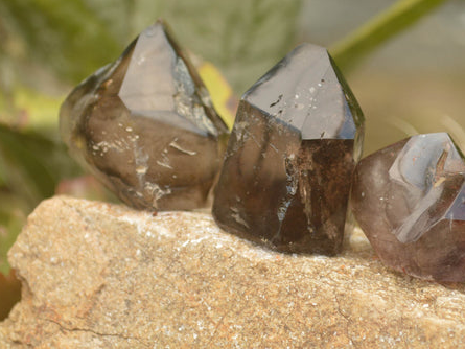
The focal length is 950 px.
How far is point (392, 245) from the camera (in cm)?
23.6
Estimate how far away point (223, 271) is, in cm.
24.0
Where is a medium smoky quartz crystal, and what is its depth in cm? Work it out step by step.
Location: (292, 157)
Edge pixels: (273, 247), (315, 46)
Span in pixels = √((315 - 273)² + (247 - 46)²) = 205 px
Real span ≈ 5.2 cm
Depth = focal length × real span / span in pixels = 950 × 5.2 / 205 = 24.1 cm
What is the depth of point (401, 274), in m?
0.24
